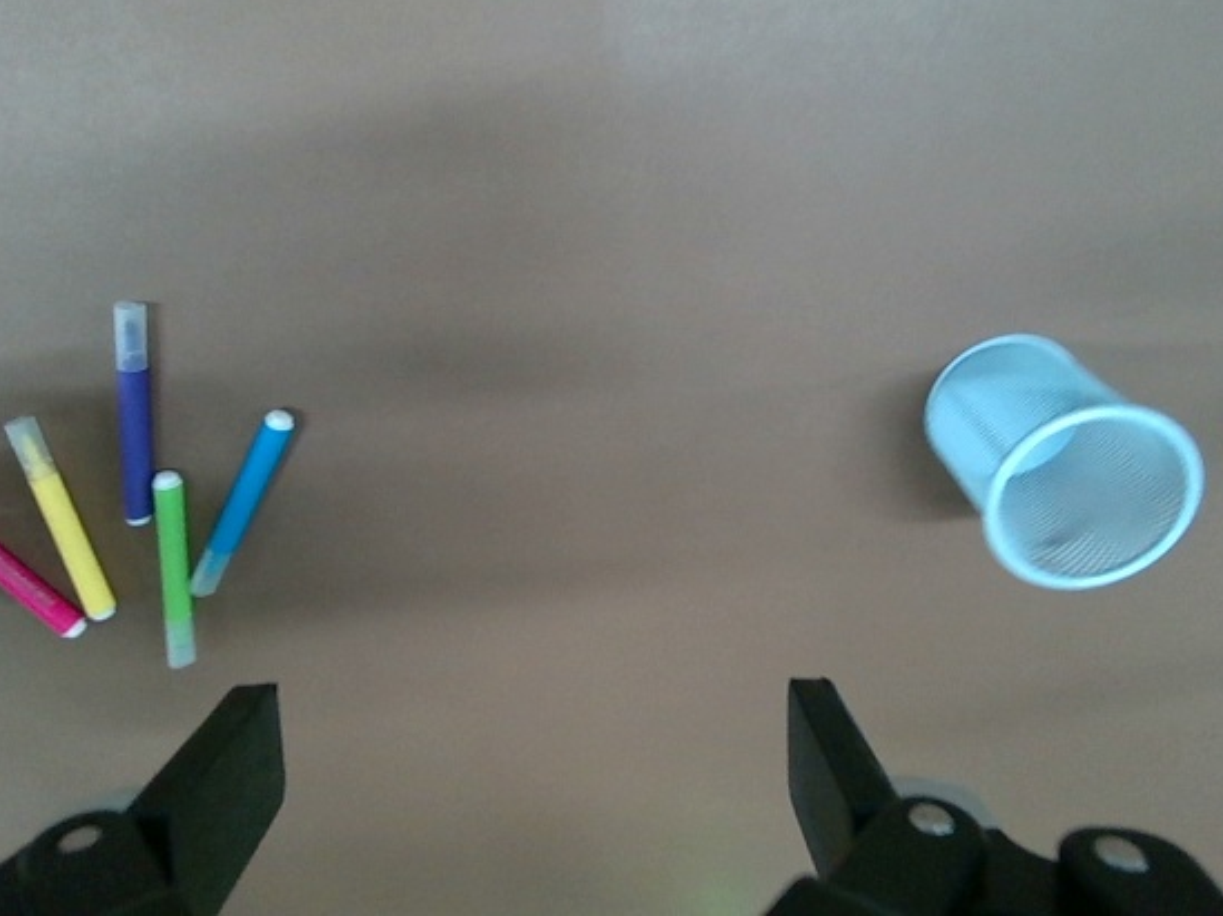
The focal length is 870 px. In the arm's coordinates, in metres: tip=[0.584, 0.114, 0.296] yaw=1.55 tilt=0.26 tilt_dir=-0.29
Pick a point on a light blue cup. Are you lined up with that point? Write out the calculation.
Light blue cup: at (1081, 480)
Where the gripper would land: (605, 293)
Error right in the image ≈ 0.240 m
Error up in the image ≈ -0.087 m
Image right, in the arm's axes = (cos(yaw), sin(yaw)) = (cos(1.55), sin(1.55)) = (0.021, 1.000)
Image up, in the arm's axes = (-sin(yaw), cos(yaw)) = (-1.000, 0.021)
Move = error right · image right + error up · image up = 0.240 · (0.021, 1.000) + (-0.087) · (-1.000, 0.021) = (0.092, 0.238) m
Goal = tip + move = (0.584, 0.114) + (0.092, 0.238) = (0.676, 0.352) m
Length of the move = √(0.092² + 0.238²) = 0.255 m
Lined up (within 0.02 m)? 0.255 ≥ 0.02, so no
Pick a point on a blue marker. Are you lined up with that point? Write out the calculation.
Blue marker: at (272, 435)
Where the gripper would land: (605, 293)
Error right in the image ≈ -0.180 m
Error up in the image ≈ -0.075 m
Image right, in the arm's axes = (cos(yaw), sin(yaw)) = (cos(1.55), sin(1.55)) = (0.021, 1.000)
Image up, in the arm's axes = (-sin(yaw), cos(yaw)) = (-1.000, 0.021)
Move = error right · image right + error up · image up = -0.180 · (0.021, 1.000) + (-0.075) · (-1.000, 0.021) = (0.071, -0.182) m
Goal = tip + move = (0.584, 0.114) + (0.071, -0.182) = (0.655, -0.068) m
Length of the move = √(0.071² + (-0.182)²) = 0.195 m
Lined up (within 0.02 m)? 0.195 ≥ 0.02, so no
